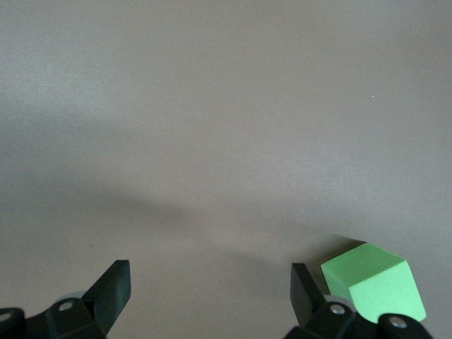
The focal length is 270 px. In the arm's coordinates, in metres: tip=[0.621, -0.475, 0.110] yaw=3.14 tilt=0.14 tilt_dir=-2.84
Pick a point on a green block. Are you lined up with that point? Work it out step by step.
Green block: at (373, 289)
Spot straight below the gripper: (203, 228)
Error right in the picture ≈ 0.147 m
Error up in the picture ≈ -0.048 m
Picture right, in the arm's axes = (cos(yaw), sin(yaw)) = (cos(3.14), sin(3.14)) = (-1.000, 0.002)
Picture up, in the arm's axes = (-sin(yaw), cos(yaw)) = (-0.002, -1.000)
Move = error right · picture right + error up · picture up = 0.147 · (-1.000, 0.002) + (-0.048) · (-0.002, -1.000) = (-0.147, 0.048) m
Target = tip + move = (0.621, -0.475) + (-0.147, 0.048) = (0.474, -0.427) m
Distance to move = √((-0.147)² + 0.048²) = 0.155 m
Lined up (within 0.02 m)? 0.155 ≥ 0.02, so no
